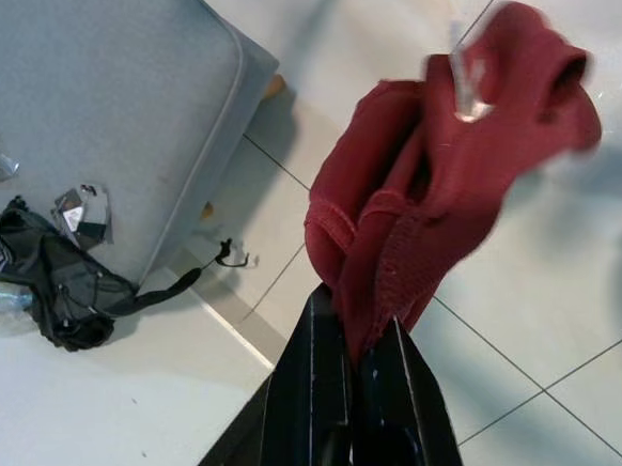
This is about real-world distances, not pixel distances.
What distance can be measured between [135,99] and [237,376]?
24.71 inches

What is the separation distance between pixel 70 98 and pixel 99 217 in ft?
0.600

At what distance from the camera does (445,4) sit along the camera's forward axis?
29.42 inches

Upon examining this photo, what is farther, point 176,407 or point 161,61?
point 176,407

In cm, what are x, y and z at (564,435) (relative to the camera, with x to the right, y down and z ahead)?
(52.7, 42.1, 89.4)

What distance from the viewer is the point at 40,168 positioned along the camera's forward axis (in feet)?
2.349

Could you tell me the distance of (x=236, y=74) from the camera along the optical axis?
58.1 centimetres

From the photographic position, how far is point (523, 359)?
88.8 centimetres

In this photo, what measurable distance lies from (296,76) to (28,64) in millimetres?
469

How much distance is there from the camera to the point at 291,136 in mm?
942

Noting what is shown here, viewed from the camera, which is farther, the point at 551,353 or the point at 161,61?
the point at 551,353

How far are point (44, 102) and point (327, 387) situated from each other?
765 mm

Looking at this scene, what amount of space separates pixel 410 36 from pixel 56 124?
0.618 meters

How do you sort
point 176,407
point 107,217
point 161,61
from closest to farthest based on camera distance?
point 161,61 < point 107,217 < point 176,407

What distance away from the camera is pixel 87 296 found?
71.5cm

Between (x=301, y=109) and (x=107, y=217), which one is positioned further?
(x=301, y=109)

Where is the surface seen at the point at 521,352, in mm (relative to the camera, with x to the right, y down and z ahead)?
(430, 245, 885)

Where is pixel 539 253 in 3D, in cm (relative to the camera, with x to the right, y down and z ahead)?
(43.4, 4.0, 82.3)

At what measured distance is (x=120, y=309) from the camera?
2.406 feet

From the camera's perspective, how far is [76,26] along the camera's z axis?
23.93 inches

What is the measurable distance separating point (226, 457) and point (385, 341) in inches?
34.40

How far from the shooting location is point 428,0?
0.756m

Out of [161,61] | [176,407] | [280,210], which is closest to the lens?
[161,61]
